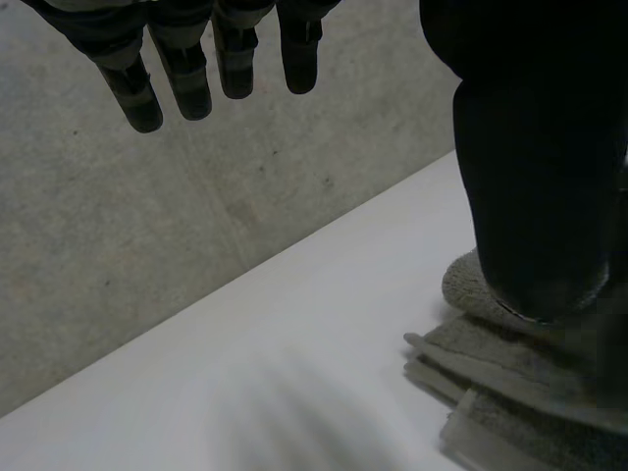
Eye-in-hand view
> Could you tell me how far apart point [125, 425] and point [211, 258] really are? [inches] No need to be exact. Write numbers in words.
Twelve inches
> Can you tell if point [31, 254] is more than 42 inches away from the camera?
No
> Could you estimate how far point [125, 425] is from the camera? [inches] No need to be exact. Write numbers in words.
Sixteen inches
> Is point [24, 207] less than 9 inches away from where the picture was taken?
No
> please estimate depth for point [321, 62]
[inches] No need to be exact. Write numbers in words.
Twenty-eight inches
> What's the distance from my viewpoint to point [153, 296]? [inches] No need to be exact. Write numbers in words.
Twenty-five inches
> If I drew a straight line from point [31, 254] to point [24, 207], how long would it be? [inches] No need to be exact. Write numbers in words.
Three inches
